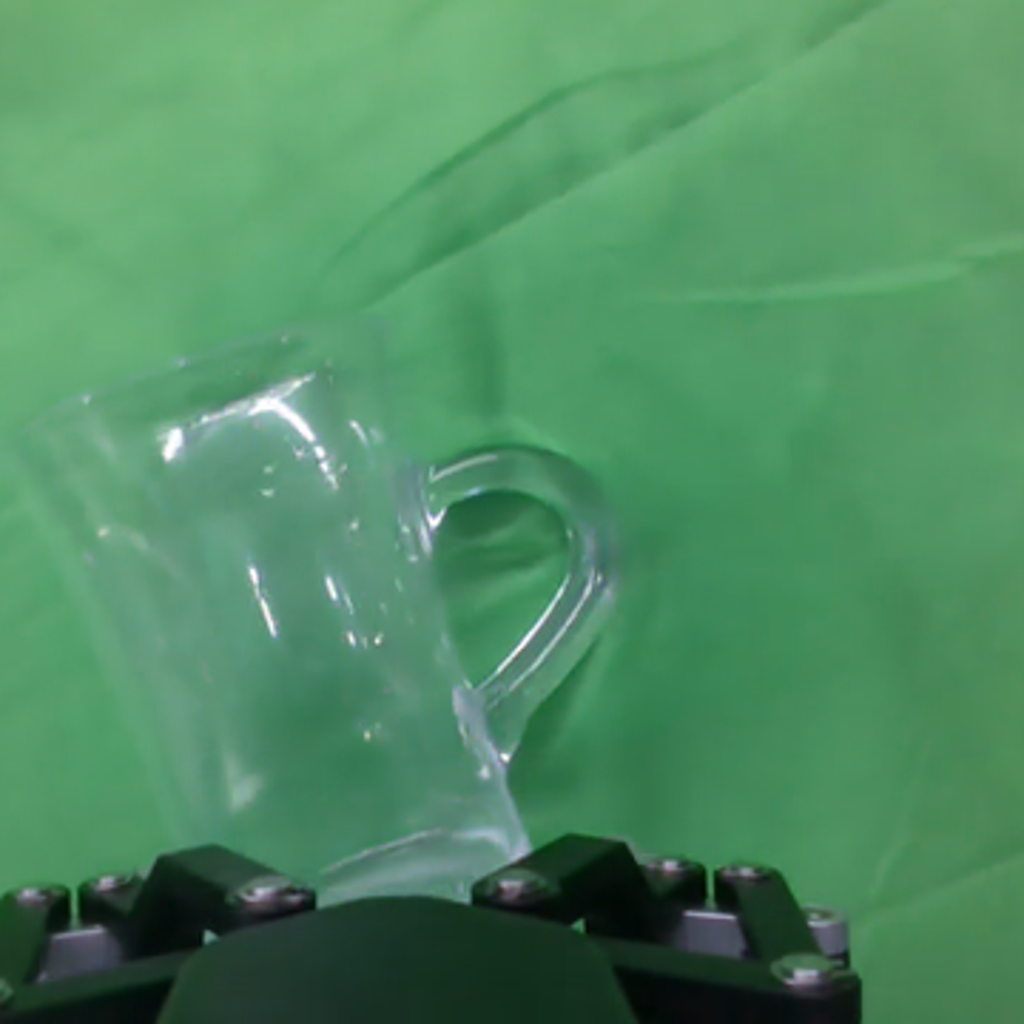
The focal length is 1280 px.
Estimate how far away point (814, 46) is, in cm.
28.9
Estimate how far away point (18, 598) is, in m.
0.34
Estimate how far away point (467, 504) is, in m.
0.31
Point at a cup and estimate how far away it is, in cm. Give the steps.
Position in the image: (231, 496)
Opposite edges: (125, 710), (603, 503)
Apparent size = sqrt((603 - 125)^2 + (710 - 503)^2) = 521 px
Physical size: about 13.3 cm
Depth = focal length * physical size / apparent size = 1280 * 13.3 / 521 = 32.7 cm
